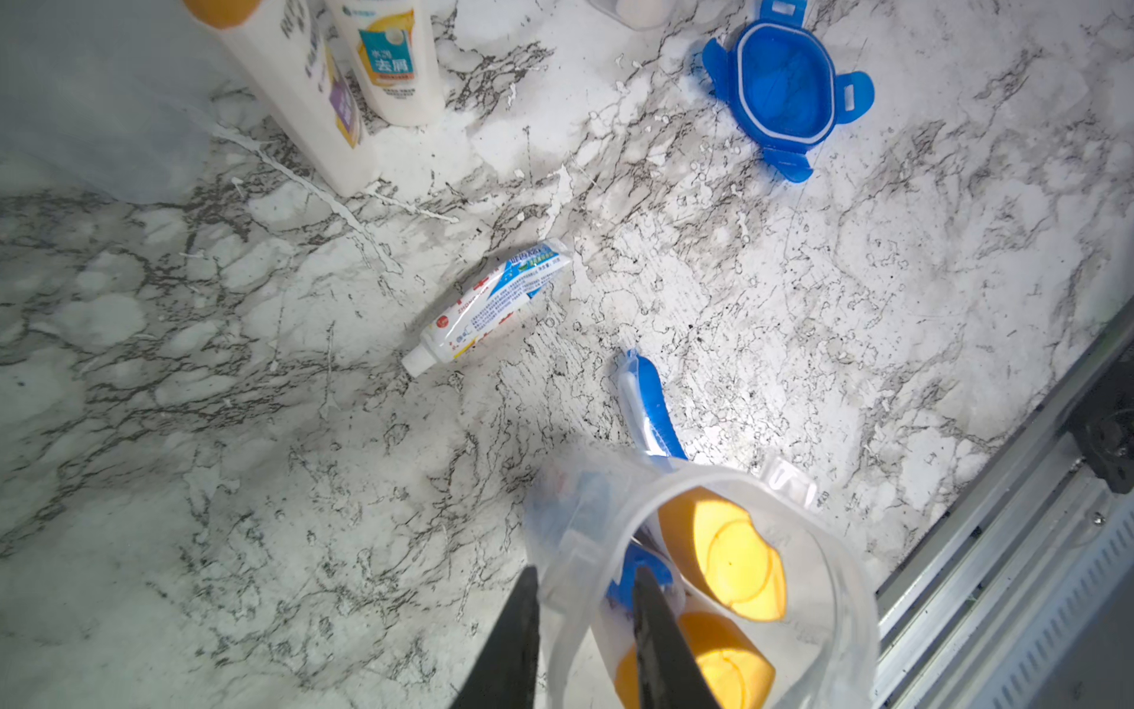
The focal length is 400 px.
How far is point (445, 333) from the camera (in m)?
0.188
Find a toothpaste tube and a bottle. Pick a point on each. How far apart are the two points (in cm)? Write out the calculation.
Toothpaste tube: pixel (514, 282), depth: about 20.3 cm
Bottle: pixel (269, 33), depth: about 11.4 cm
Offset in the image plane: about 7.5 cm
Depth offset = 20.3 - 11.4 = 8.9 cm
Straight-line distance = sqrt(offset in the image plane^2 + depth offset^2) = sqrt(7.5^2 + 8.9^2) = 11.6 cm
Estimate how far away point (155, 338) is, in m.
0.174
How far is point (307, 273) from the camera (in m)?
0.191
